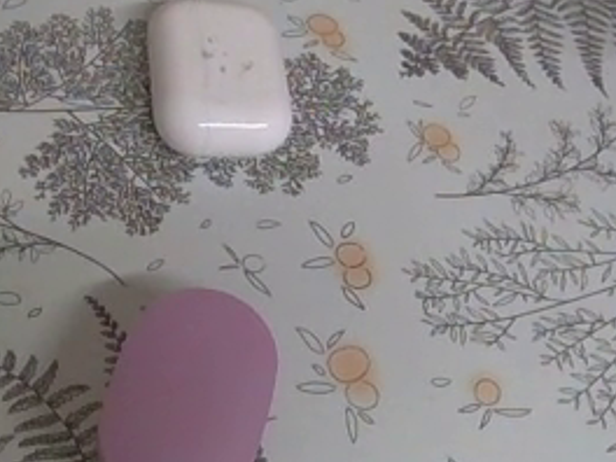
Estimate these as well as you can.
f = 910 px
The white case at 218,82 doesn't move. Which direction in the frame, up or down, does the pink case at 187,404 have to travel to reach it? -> Up
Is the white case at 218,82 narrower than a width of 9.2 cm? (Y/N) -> Y
